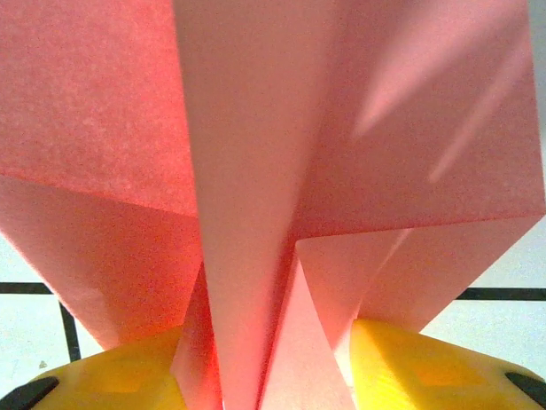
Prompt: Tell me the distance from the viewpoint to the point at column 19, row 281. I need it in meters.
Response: Its depth is about 0.107 meters.

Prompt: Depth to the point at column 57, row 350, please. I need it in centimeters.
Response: The depth is 11.2 centimeters.

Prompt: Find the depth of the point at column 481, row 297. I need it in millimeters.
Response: Looks like 101 millimeters.

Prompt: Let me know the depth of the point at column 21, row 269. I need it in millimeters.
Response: About 105 millimeters from the camera.

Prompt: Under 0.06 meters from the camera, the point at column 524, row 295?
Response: no

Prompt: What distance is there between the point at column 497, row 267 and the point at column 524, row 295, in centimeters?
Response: That's roughly 1.3 centimeters.

